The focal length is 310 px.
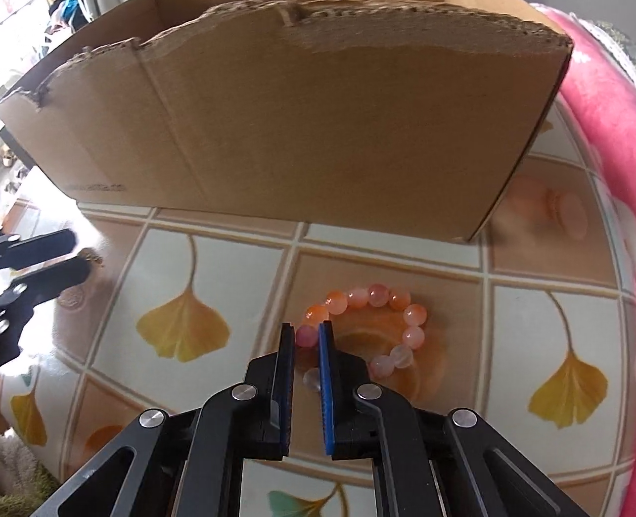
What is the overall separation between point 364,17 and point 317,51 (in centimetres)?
1.8

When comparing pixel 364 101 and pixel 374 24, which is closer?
pixel 374 24

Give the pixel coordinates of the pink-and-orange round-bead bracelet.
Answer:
(369, 324)

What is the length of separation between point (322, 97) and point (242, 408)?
95mm

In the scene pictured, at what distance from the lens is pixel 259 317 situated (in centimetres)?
13.8

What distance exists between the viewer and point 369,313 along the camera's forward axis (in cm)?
13.2

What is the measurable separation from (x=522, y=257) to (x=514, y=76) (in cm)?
10.5

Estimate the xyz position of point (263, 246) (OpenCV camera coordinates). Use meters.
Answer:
(-0.028, -0.006, 0.156)

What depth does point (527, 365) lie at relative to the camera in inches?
4.38

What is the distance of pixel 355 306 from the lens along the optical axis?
0.437 feet

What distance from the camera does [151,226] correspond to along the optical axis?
17.0cm

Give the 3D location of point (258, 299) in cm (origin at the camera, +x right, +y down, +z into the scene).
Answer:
(-2.8, 1.9, 14.2)

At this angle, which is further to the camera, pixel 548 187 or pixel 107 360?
pixel 548 187

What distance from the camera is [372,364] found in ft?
0.393

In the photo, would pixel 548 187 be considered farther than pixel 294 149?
Yes

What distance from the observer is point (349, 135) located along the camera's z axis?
102 mm

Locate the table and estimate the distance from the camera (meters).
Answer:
[549,330], 0.116 meters

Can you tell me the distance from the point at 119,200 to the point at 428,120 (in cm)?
19.5

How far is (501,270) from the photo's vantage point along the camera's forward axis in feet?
0.448
